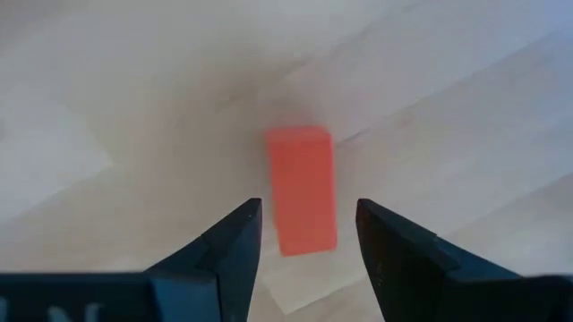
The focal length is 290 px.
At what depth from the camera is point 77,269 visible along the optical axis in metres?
0.169

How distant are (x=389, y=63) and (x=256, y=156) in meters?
0.087

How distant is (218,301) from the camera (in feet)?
0.190

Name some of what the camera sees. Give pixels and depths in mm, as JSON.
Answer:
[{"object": "red block", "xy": [302, 188], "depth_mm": 134}]

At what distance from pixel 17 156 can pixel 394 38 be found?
0.201 m

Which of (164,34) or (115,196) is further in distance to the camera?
(115,196)

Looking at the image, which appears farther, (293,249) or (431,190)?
(431,190)

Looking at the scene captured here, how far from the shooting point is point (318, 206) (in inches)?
5.43

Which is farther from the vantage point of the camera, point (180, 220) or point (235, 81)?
point (180, 220)

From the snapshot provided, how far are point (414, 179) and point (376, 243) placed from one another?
10.3 centimetres

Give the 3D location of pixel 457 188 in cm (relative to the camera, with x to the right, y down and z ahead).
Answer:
(10.9, 1.8, 18.1)

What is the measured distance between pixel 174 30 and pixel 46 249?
142 mm

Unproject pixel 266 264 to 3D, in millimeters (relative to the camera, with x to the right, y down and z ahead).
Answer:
(-12, 66, 183)

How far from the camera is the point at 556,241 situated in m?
0.204

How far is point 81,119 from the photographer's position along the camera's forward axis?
14.3 cm

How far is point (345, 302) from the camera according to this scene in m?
0.200

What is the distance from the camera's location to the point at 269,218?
17.3 cm

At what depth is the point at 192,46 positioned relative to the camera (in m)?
0.138
